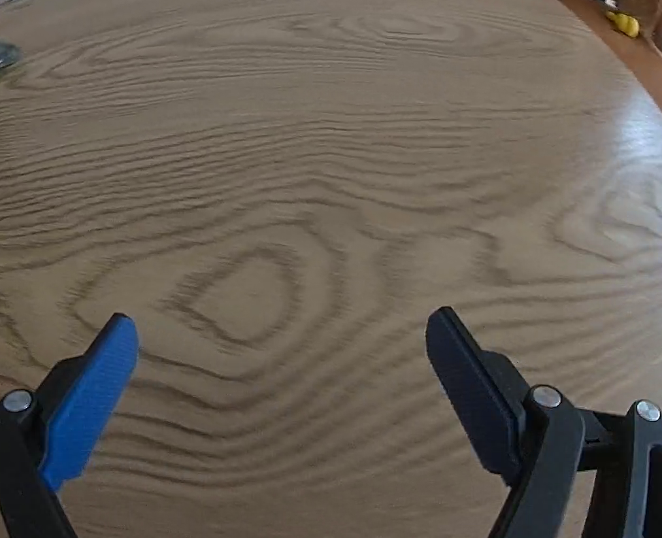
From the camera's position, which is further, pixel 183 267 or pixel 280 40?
pixel 280 40

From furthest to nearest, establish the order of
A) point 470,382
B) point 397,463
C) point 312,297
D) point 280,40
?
point 280,40 > point 312,297 > point 397,463 > point 470,382

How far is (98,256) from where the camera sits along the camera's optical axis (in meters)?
0.151

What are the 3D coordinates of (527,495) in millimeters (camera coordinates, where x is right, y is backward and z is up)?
(33, -53, -38)

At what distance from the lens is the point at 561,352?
14.3 centimetres

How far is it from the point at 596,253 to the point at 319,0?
24.6 centimetres

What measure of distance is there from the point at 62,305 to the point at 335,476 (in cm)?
12.7

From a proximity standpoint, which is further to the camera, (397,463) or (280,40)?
(280,40)

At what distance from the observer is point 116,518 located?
0.108m

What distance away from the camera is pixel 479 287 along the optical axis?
15.4 centimetres

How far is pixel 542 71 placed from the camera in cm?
22.1

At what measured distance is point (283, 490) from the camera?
11.9 cm

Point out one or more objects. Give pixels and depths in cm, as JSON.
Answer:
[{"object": "big round wooden table", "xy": [347, 148], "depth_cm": 18.2}]

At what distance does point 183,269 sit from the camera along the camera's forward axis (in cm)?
15.2

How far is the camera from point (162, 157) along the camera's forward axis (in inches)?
6.91

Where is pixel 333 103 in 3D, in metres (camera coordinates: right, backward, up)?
(0.003, -0.194, 0.085)

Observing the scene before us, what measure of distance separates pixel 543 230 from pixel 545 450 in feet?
0.425

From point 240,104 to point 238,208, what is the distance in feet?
0.218
